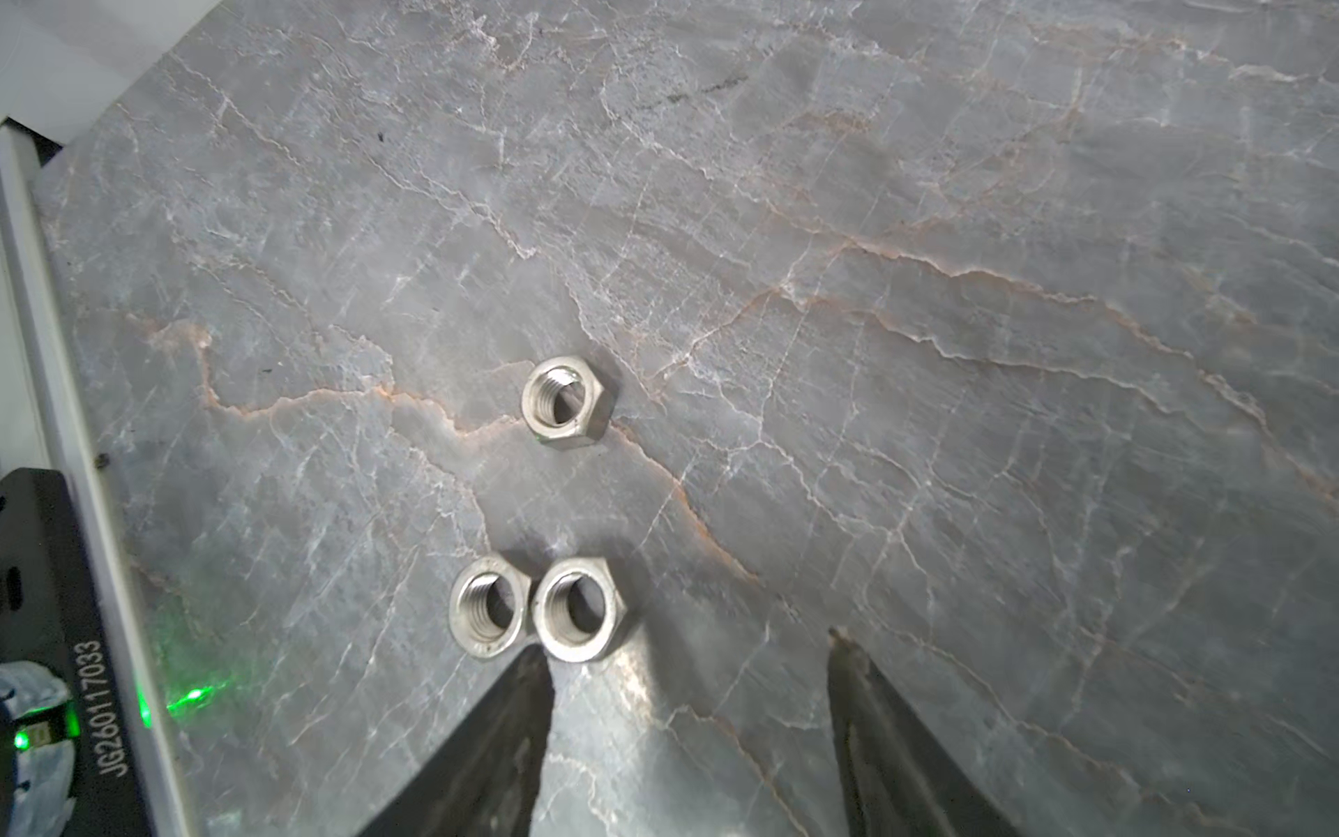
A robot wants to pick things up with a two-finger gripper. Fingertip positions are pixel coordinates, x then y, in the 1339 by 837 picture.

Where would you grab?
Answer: [[534, 482], [611, 333]]

